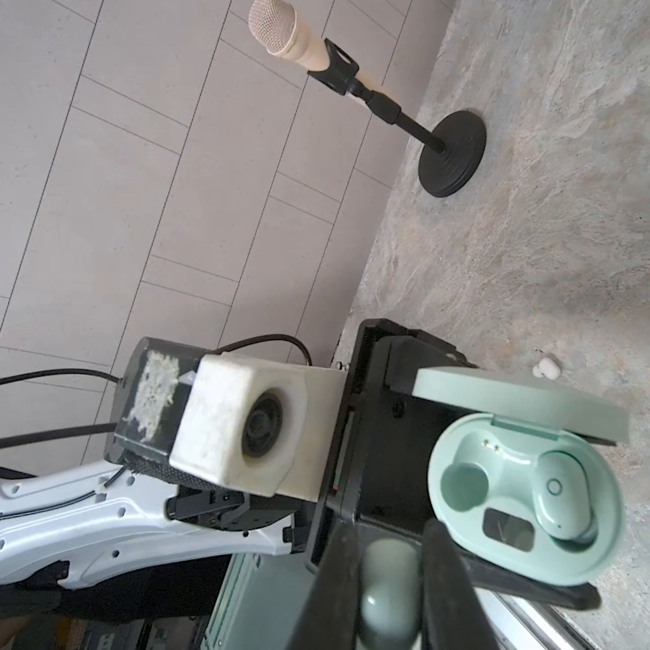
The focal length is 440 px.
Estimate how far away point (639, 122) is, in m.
0.420
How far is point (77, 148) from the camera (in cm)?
56.4
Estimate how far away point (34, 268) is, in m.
0.567
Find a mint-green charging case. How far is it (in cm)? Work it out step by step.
Location: (489, 448)
Edge pixels: (429, 463), (621, 494)
Apparent size = sqrt((621 - 429)**2 + (494 - 463)**2) = 194 px
Actual size ~ 5.2 cm
Distance = focal length * actual size / apparent size = 440 * 5.2 / 194 = 11.8 cm
